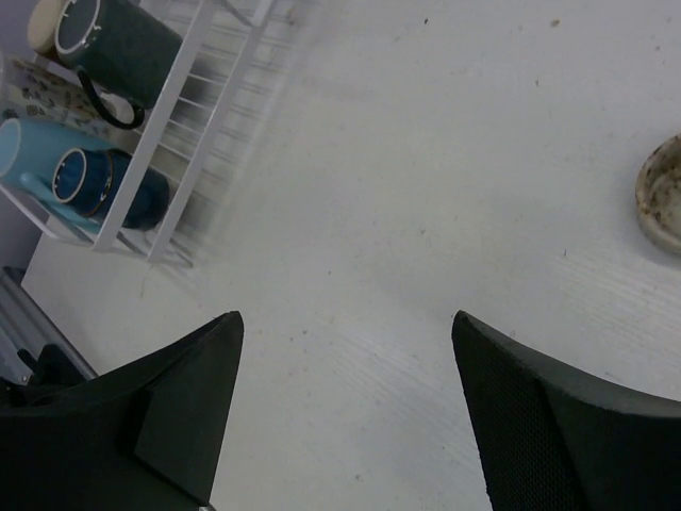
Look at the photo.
To land on the dark grey mug at x=119, y=48, should the light blue cup at x=34, y=144 move up or down on screen?
Answer:
Up
In which horizontal direction in the image must the dark grey mug at x=119, y=48 be moved to line up with the gripper?
Answer:
Right
Along the horizontal axis, is the light blue cup at x=34, y=144 left of the end effector? Write 1 for yes and 0 for no.
Answer:
1
